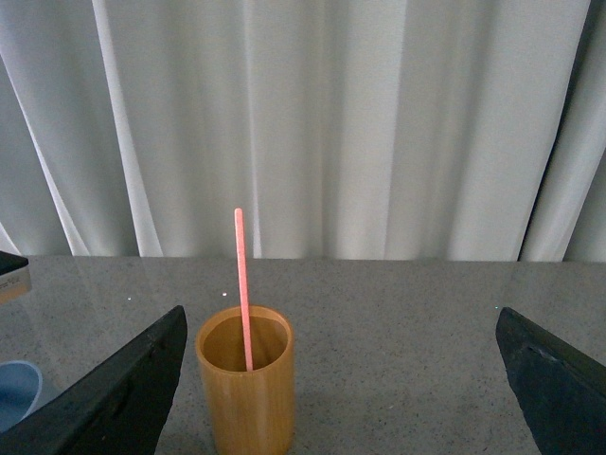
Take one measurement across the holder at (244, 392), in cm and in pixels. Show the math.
True size ≈ 7.4 cm
Edge pixels: (203, 381), (293, 379)
Size in pixels = √((293 − 203)² + (381 − 379)²) = 90 px
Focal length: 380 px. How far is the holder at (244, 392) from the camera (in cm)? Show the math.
Depth = focal length × true size / size in pixels = 380 × 7.4 / 90 = 31.2 cm
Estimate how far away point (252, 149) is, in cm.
54.4
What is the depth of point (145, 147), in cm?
54.0
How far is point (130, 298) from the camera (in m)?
0.560
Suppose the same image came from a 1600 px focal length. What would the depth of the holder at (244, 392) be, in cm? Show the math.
Depth = focal length × true size / size in pixels = 1600 × 7.4 / 90 = 131.6 cm
